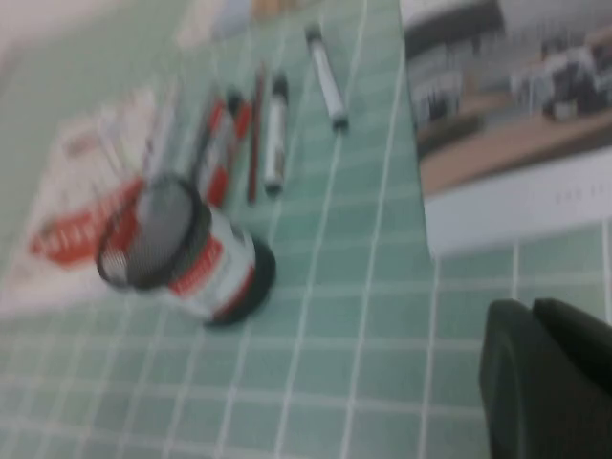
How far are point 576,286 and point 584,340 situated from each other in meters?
0.25

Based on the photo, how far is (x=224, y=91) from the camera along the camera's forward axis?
0.62 meters

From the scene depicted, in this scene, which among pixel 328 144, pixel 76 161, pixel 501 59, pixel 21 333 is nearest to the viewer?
pixel 501 59

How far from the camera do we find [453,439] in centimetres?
31.9

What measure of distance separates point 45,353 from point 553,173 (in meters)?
0.47

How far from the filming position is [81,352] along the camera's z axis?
1.743 feet

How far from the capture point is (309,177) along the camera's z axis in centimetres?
48.6

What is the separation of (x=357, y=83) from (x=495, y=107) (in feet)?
0.48

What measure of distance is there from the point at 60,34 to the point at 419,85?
758 millimetres

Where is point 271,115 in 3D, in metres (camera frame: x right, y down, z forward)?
(-0.025, -0.112, 0.536)

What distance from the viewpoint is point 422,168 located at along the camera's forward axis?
411 millimetres

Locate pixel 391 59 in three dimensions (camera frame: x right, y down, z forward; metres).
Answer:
(0.081, -0.154, 0.506)

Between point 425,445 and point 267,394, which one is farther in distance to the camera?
point 267,394

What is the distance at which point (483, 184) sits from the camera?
379 mm

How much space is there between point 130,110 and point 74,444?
39.3cm

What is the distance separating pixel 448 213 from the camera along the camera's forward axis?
1.254 ft

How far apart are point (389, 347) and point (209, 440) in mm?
146

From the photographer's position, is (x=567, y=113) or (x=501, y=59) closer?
(x=567, y=113)

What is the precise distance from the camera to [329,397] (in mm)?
373

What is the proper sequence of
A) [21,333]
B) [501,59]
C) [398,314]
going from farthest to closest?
[21,333] > [501,59] > [398,314]

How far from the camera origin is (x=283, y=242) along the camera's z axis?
18.24 inches

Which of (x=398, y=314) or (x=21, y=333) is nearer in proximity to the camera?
(x=398, y=314)

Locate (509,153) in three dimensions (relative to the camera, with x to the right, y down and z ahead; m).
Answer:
(0.138, -0.054, 0.382)
